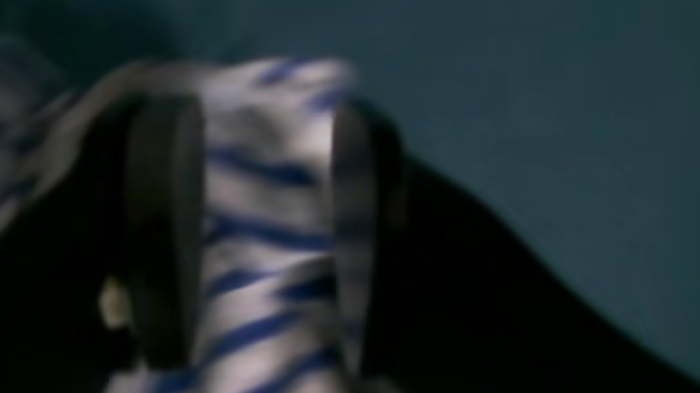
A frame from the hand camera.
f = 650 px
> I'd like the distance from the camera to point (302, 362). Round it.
Estimated at 24 cm.
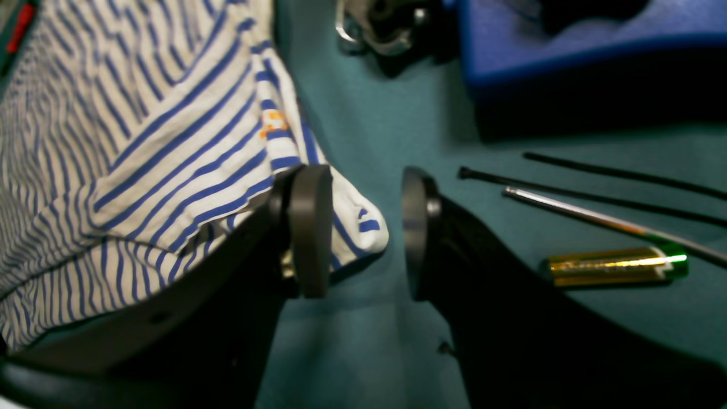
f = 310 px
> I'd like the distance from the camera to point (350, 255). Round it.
Estimated at 17 cm.
